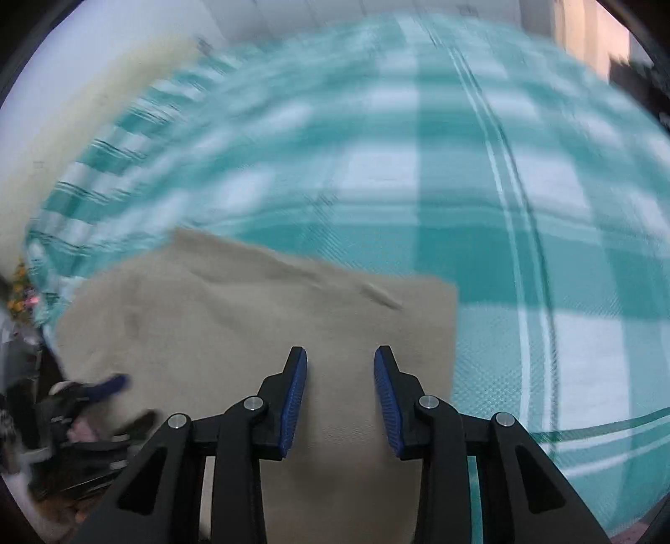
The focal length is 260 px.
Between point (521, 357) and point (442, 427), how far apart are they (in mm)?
89

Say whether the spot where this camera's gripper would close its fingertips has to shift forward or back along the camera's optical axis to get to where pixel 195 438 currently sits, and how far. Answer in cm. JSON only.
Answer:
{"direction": "back", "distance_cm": 6.7}

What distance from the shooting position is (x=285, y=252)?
0.669 ft

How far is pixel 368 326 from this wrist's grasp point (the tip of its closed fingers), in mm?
24

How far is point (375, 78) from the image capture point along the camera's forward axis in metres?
0.325

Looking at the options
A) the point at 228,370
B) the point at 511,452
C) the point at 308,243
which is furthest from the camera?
the point at 308,243

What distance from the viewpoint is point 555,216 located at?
14.6cm

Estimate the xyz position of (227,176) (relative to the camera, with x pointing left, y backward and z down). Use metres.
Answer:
(0.149, -0.300, -0.146)

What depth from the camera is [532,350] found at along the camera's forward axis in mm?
114

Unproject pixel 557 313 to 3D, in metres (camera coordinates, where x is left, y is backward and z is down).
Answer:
(-0.136, -0.118, 0.017)

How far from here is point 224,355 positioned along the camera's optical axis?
6.07 inches

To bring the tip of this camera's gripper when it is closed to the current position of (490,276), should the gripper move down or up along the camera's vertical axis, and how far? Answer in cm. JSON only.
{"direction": "up", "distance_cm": 4.2}

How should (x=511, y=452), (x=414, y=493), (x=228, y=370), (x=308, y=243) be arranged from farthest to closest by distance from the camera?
(x=308, y=243) > (x=228, y=370) > (x=414, y=493) > (x=511, y=452)

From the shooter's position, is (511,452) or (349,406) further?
(349,406)

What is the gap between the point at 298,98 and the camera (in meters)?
0.360

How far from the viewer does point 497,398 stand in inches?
4.34

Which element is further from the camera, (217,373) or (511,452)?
(217,373)

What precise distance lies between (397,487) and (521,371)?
0.090 meters

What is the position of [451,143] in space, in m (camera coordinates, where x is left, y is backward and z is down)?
(-0.112, -0.212, -0.142)

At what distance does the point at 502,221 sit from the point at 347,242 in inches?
4.72

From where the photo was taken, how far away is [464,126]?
0.219 meters

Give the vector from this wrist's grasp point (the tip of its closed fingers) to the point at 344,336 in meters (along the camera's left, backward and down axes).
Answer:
(-0.002, -0.012, -0.009)

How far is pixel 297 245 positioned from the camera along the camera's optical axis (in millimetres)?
204

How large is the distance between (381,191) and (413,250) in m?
0.069

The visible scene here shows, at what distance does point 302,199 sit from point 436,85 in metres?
0.284
